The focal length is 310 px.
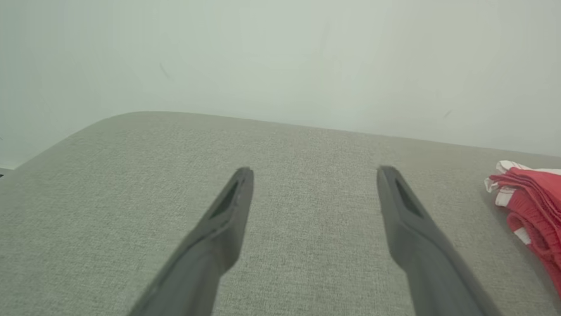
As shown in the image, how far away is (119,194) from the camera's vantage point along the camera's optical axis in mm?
312

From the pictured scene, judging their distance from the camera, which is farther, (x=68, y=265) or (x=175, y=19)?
(x=175, y=19)

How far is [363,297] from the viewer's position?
0.211 metres

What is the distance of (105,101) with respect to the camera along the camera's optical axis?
2.362 ft

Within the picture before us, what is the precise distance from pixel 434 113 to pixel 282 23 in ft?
1.164

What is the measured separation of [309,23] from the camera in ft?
1.911

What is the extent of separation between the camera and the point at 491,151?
0.438 meters

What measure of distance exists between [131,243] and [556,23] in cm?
74.4

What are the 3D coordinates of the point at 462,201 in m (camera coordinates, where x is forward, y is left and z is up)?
(0.307, -0.194, -0.047)

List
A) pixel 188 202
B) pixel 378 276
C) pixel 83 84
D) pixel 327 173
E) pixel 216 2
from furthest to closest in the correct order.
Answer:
pixel 83 84
pixel 216 2
pixel 327 173
pixel 188 202
pixel 378 276

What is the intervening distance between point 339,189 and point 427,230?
243 mm

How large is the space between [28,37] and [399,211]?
0.864 meters

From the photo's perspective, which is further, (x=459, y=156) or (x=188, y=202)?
(x=459, y=156)

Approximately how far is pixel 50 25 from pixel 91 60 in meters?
0.100

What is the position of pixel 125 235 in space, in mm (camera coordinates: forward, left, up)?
(263, 128, -64)

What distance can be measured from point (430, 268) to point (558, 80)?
720 millimetres

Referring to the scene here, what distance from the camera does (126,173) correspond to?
0.345m

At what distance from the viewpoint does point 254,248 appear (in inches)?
9.78

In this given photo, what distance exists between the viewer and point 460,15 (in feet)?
1.739

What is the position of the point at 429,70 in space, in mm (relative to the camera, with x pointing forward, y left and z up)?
(579, -292, 172)

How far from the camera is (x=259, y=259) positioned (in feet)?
0.787

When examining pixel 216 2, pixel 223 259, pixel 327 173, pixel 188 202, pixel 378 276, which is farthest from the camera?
pixel 216 2

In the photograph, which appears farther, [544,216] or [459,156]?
[459,156]
